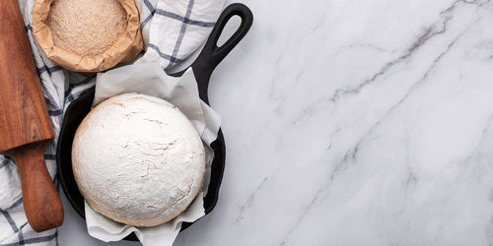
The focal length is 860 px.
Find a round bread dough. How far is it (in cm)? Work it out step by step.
Position in the image: (138, 159)
Edges: (86, 116), (189, 204)
Size in pixels = √((189 − 86)² + (204 − 116)²) = 135 px
Real size ≈ 16.7 cm
Distance = focal length × real size / size in pixels = 860 × 16.7 / 135 = 106.4 cm
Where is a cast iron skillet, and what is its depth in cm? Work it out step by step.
Position in the image: (202, 82)
Edges: (62, 188), (251, 23)
Size in pixels = √((251 − 62)² + (188 − 23)²) = 251 px
Real size ≈ 33.1 cm
Distance = focal length × real size / size in pixels = 860 × 33.1 / 251 = 113.4 cm
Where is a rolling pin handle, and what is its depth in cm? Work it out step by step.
Position in the image: (37, 188)
Edges: (26, 146), (49, 228)
Size in pixels = √((49 − 26)² + (228 − 146)²) = 85 px
Real size ≈ 10.6 cm
Distance = focal length × real size / size in pixels = 860 × 10.6 / 85 = 107.2 cm
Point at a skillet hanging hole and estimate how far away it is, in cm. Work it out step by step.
Position in the image: (229, 30)
Edges: (218, 46), (239, 17)
Size in pixels = √((239 − 218)² + (46 − 17)²) = 36 px
Real size ≈ 4.9 cm
Distance = focal length × real size / size in pixels = 860 × 4.9 / 36 = 117.1 cm
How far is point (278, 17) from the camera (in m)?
1.178
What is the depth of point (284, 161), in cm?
119.9
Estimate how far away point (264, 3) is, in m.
1.172
